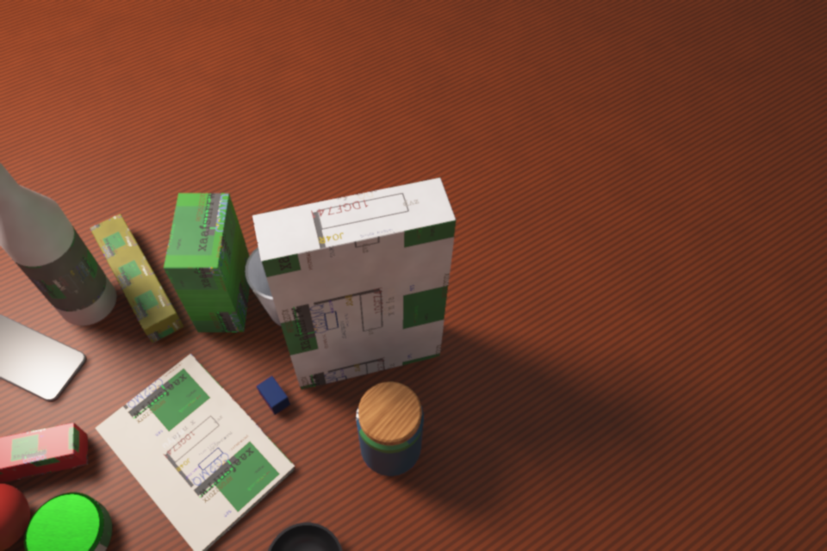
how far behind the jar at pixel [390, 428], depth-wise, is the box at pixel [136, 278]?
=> 0.190 m.
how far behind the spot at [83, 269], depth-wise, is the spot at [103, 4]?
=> 0.410 m.
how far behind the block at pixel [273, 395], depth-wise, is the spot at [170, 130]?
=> 0.257 m.
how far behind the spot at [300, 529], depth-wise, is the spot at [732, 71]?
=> 0.425 m.
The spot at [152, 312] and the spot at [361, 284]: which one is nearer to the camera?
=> The spot at [361, 284].
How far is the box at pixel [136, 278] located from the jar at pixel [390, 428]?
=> 0.424 m.
